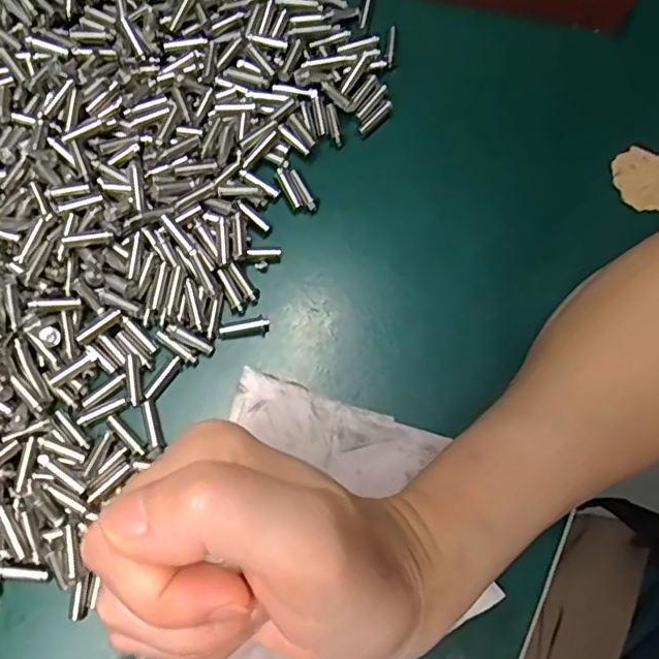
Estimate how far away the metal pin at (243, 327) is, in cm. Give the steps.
Edge pixels: (217, 336), (270, 323)
Actual size: about 2.3 cm
Size in pixels = sqrt((270 - 217)^2 + (336 - 323)^2) = 55 px
Focal length: about 600 px
Distance = focal length * actual size / size in pixels = 600 * 2.3 / 55 = 25.1 cm
